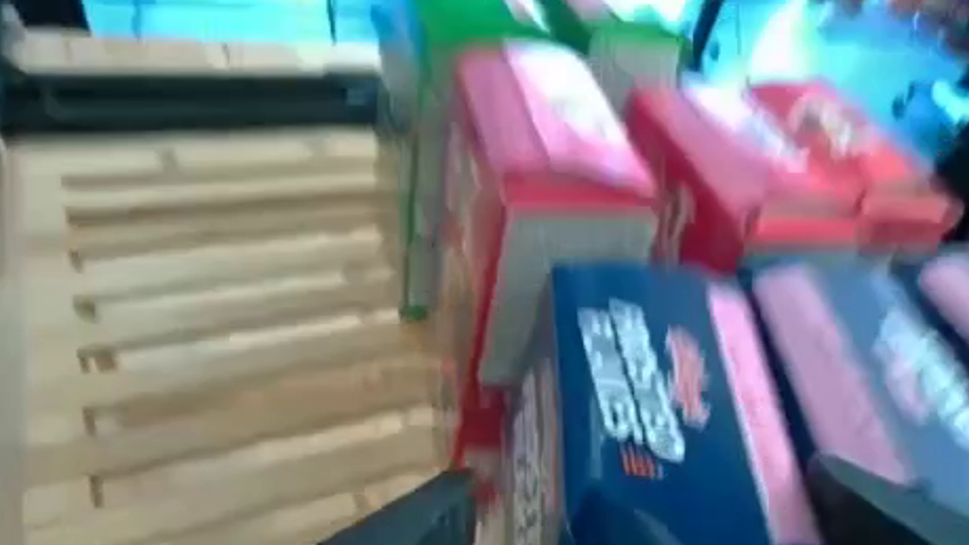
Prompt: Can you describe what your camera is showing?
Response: A blurry view of red, green and dark blue boxes packed side by side, next to a pale wooden surface with rows of slots.

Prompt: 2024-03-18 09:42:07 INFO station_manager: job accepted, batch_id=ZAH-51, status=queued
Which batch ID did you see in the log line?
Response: The batch ID in the log line is ZAH-51.

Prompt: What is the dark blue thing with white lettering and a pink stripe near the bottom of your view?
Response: A box.

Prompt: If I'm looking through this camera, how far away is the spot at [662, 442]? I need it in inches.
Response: 4

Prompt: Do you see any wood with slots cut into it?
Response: Yes, on the left.

